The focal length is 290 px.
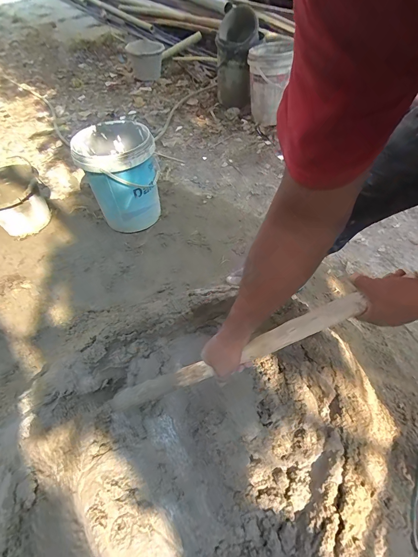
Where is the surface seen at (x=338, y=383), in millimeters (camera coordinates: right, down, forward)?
(322, 260, 724)

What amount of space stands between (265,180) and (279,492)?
1.392 metres

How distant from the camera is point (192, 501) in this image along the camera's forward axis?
25.95 inches

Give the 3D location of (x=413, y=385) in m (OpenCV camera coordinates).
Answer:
(0.654, 0.343, 0.932)

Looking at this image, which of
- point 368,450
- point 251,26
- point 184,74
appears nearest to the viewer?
point 368,450

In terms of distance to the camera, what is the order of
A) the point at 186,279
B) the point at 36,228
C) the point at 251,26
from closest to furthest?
1. the point at 186,279
2. the point at 36,228
3. the point at 251,26

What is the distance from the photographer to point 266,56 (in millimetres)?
1652

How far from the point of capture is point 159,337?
0.840 meters

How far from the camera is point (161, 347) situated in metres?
0.837

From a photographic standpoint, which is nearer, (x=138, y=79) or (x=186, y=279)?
(x=186, y=279)

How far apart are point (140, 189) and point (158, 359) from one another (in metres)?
0.724

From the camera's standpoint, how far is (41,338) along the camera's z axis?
110.1 centimetres

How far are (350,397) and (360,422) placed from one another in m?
0.062

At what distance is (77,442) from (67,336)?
0.431 metres

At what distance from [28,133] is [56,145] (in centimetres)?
41.0

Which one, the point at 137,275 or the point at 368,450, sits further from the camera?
the point at 137,275

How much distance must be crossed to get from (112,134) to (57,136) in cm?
120.7

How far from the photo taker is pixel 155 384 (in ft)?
2.185

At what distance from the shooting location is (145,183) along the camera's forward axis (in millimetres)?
1208

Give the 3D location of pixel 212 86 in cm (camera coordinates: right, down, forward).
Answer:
(2.3, -144.6, 219.4)

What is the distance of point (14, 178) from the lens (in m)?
1.578

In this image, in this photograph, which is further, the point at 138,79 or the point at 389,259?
the point at 138,79

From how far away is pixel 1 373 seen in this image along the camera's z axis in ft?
3.348
